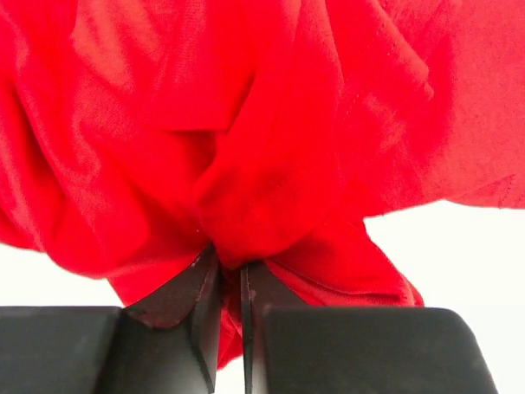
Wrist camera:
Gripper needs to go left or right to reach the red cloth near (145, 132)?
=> It's left for the red cloth near (145, 132).
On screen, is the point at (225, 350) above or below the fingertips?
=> In the picture, the point at (225, 350) is below the fingertips.
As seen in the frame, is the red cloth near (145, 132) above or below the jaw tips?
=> The red cloth near (145, 132) appears above the jaw tips in the frame.
